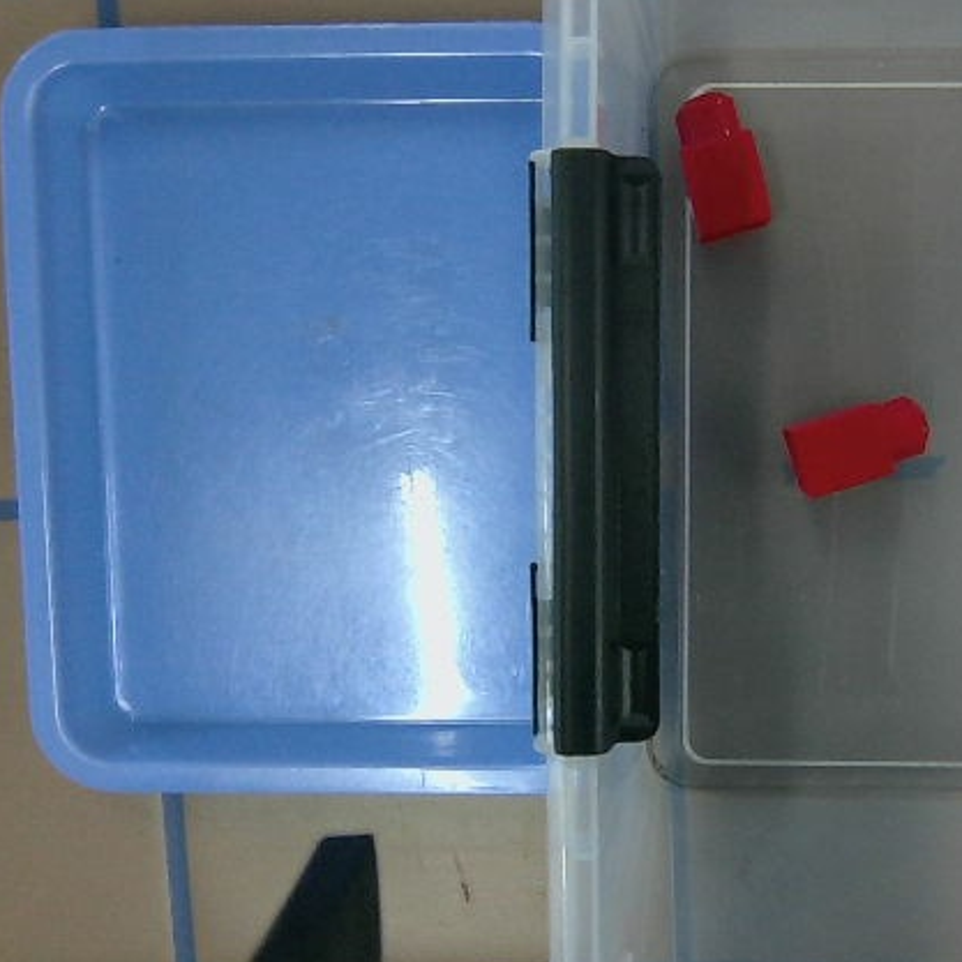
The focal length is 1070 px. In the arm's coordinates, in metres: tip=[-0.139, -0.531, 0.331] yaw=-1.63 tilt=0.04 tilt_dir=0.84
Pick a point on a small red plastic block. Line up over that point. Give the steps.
Small red plastic block: at (718, 148)
Where the gripper would land: (678, 527)
Error right in the image ≈ 0.016 m
Error up in the image ≈ 0.161 m
Image right, in the arm's axes = (cos(yaw), sin(yaw)) = (cos(-1.63), sin(-1.63)) = (-0.059, -0.998)
Image up, in the arm's axes = (-sin(yaw), cos(yaw)) = (0.998, -0.059)
Move = error right × image right + error up × image up = 0.016 × (-0.059, -0.998) + 0.161 × (0.998, -0.059) = (0.160, -0.025) m
Target = tip + move = (-0.139, -0.531) + (0.160, -0.025) = (0.021, -0.556) m
Distance to move = √(0.160² + (-0.025)²) = 0.162 m
Lined up before the move (within 0.02 m)? 0.162 ≥ 0.02, so no
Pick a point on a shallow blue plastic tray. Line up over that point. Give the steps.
Shallow blue plastic tray: at (277, 402)
Where the gripper would land: (678, 527)
Error right in the image ≈ -0.183 m
Error up in the image ≈ 0.057 m
Image right, in the arm's axes = (cos(yaw), sin(yaw)) = (cos(-1.63), sin(-1.63)) = (-0.059, -0.998)
Image up, in the arm's axes = (-sin(yaw), cos(yaw)) = (0.998, -0.059)
Move = error right × image right + error up × image up = -0.183 × (-0.059, -0.998) + 0.057 × (0.998, -0.059) = (0.068, 0.179) m
Target = tip + move = (-0.139, -0.531) + (0.068, 0.179) = (-0.071, -0.352) m
Distance to move = √(0.068² + 0.179²) = 0.191 m
Lined up before the move (within 0.02 m)? 0.191 ≥ 0.02, so no
